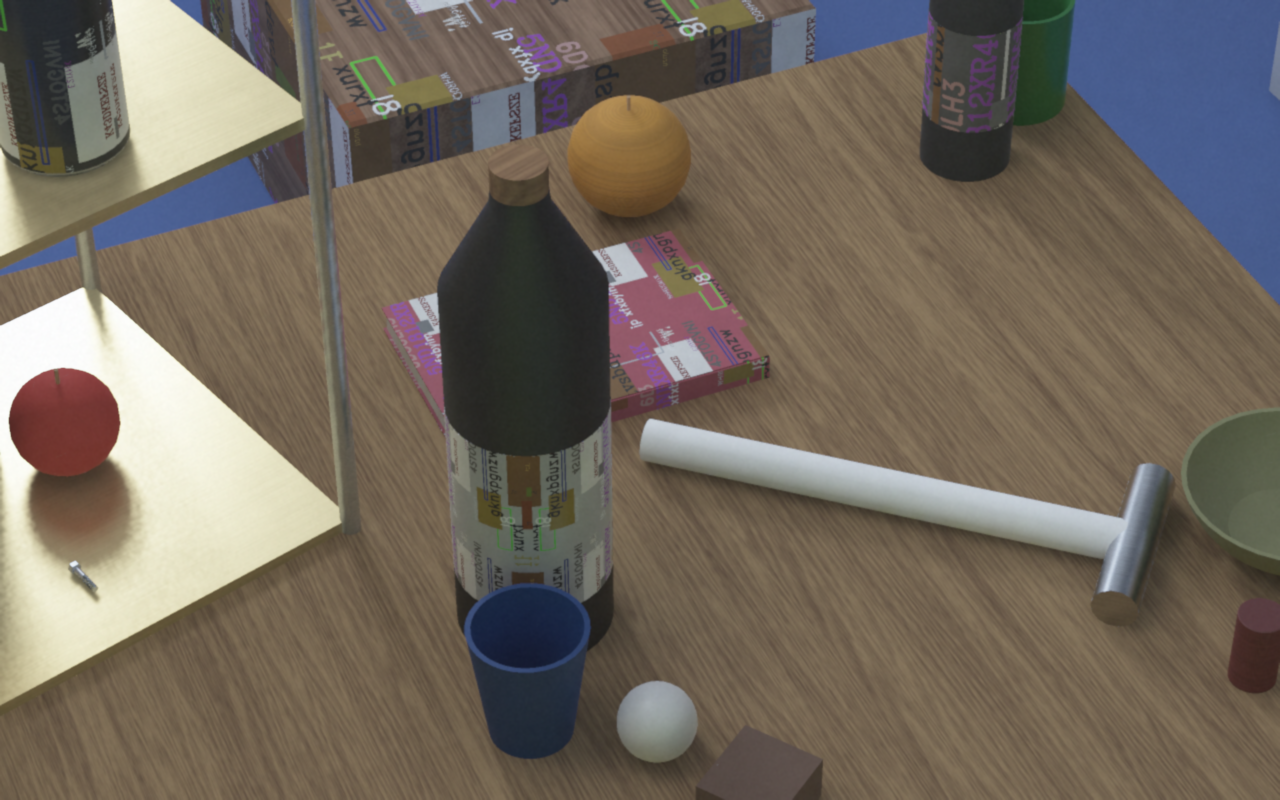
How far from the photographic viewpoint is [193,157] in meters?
1.572

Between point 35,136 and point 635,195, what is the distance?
0.525m

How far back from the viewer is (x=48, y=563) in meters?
1.760

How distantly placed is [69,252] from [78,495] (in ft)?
5.482

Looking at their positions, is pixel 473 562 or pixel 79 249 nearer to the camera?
pixel 473 562

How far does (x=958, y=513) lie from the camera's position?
5.813ft

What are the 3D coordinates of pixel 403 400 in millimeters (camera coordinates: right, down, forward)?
(-143, 0, 1877)

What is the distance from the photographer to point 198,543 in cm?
177.2

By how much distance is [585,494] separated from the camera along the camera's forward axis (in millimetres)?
1640

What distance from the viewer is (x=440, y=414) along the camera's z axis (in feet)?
6.087

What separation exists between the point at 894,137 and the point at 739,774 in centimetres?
60.8

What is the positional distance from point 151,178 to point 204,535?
0.944ft

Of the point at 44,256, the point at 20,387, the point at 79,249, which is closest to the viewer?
the point at 20,387

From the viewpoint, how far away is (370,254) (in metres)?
1.985

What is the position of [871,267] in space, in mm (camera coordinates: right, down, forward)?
(147, -84, 1972)

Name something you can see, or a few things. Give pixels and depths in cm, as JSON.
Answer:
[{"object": "hammer", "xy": [947, 504], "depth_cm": 177.3}, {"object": "bottle", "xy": [528, 398], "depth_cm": 158.0}]

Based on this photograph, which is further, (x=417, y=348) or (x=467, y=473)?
(x=417, y=348)

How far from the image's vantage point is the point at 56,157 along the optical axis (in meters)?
1.548
